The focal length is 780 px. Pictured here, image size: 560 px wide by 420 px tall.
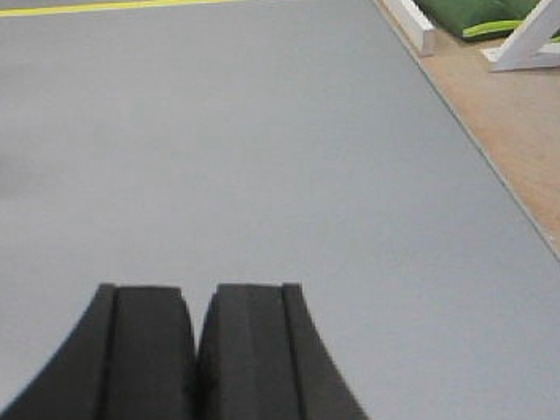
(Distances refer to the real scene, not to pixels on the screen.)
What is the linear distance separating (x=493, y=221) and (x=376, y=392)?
1.659 ft

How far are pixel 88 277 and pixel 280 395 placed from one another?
138.0 cm

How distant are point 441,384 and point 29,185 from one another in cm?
94.5

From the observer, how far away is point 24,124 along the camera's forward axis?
6.199ft

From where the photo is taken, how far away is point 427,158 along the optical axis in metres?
1.78

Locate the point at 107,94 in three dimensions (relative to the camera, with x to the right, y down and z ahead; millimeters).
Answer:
(-450, -300, 2010)

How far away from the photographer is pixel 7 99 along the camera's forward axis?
1988 millimetres

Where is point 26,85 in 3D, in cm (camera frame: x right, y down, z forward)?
(-68.3, -33.5, 205.3)

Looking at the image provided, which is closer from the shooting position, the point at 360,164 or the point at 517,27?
the point at 360,164

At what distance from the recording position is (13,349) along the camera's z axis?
4.289 ft

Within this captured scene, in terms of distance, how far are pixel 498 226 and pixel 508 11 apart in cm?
88.4

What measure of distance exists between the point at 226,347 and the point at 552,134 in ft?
5.97

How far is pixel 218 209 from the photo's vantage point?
161.7 cm

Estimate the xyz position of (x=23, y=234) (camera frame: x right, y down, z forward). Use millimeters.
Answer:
(-513, 51, 1548)

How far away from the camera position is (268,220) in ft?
5.21

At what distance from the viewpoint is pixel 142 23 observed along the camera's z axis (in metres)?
2.37

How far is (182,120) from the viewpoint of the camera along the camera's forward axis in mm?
1903

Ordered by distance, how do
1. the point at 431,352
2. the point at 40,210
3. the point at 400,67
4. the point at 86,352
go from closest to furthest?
1. the point at 86,352
2. the point at 431,352
3. the point at 40,210
4. the point at 400,67

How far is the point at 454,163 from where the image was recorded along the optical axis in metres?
1.76

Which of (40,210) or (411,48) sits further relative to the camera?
(411,48)

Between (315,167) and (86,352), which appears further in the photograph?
(315,167)

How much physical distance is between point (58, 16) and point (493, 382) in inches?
69.66

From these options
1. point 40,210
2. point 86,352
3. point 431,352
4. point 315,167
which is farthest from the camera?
point 315,167
